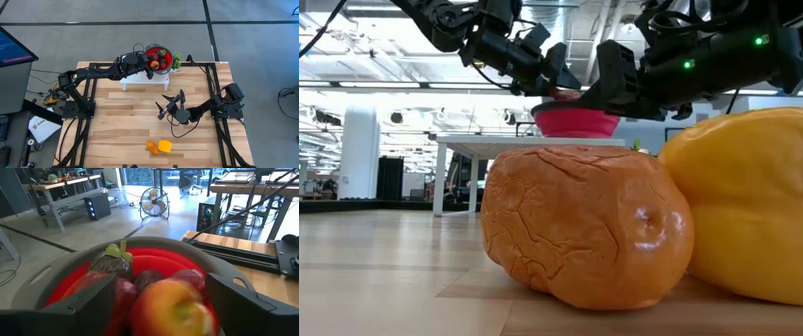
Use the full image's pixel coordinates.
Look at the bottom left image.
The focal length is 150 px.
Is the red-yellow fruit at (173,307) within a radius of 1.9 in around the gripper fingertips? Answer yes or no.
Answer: Yes.
